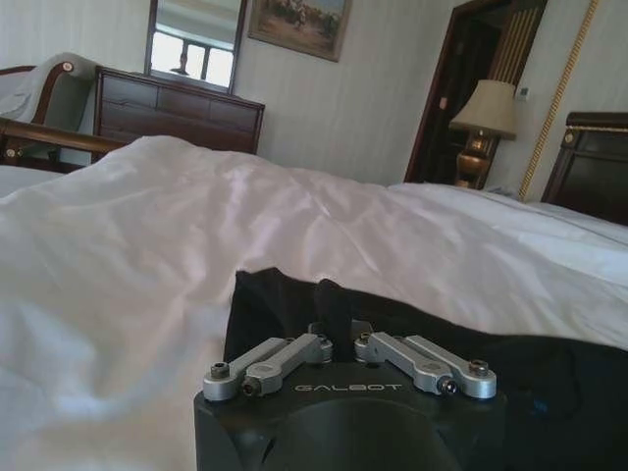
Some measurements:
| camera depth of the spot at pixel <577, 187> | 207.1 cm |
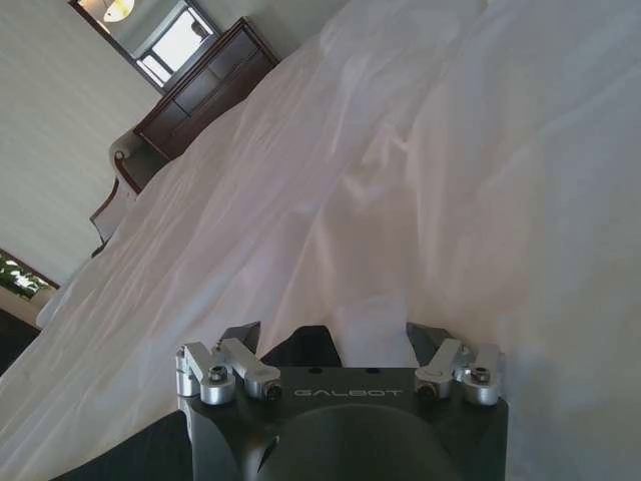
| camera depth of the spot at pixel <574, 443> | 12.2 cm |
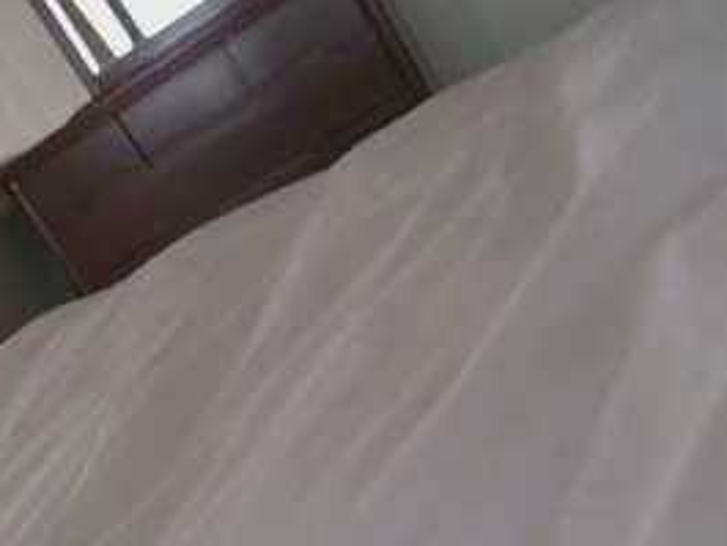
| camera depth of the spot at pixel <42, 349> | 135.8 cm |
